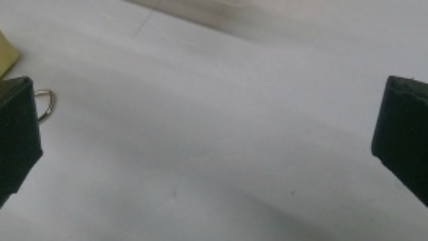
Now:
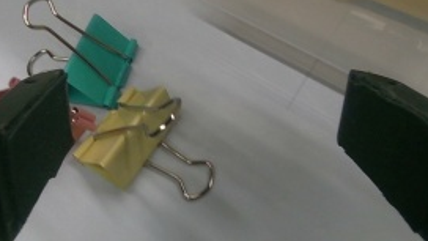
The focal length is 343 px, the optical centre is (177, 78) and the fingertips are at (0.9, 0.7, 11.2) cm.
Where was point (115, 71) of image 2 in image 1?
out of view
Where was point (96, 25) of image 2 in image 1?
out of view
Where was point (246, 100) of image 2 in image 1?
[92, 35]
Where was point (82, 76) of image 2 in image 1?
out of view
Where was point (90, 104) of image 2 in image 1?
out of view
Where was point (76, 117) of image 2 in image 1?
out of view
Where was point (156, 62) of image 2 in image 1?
[2, 16]
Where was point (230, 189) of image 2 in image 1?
[72, 112]
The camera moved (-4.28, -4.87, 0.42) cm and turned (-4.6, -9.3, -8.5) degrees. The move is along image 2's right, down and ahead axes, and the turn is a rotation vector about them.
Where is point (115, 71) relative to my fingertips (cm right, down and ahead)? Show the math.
Same point in image 1: out of view, so can't triangulate
Depth ≈ 16.7 cm
Right of the camera = (x - centre x) · depth / focal length = (115 - 177) · 16.7 / 343 = -3.0 cm
Down from the camera = (y - centre y) · depth / focal length = (71 - 78) · 16.7 / 343 = -0.3 cm
Offset = (right, down, depth) - fingertips = (-3.0, -0.3, 16.7) - (0.9, 0.7, 11.2) = (-3.9, -1.0, 5.5) cm
Between the fingers? no
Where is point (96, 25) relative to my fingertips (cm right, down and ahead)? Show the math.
Same point in image 1: out of view, so can't triangulate
Depth ≈ 16.8 cm
Right of the camera = (x - centre x) · depth / focal length = (96 - 177) · 16.8 / 343 = -4.0 cm
Down from the camera = (y - centre y) · depth / focal length = (25 - 78) · 16.8 / 343 = -2.6 cm
Offset = (right, down, depth) - fingertips = (-4.0, -2.6, 16.8) - (0.9, 0.7, 11.2) = (-4.9, -3.3, 5.6) cm
Between the fingers? no
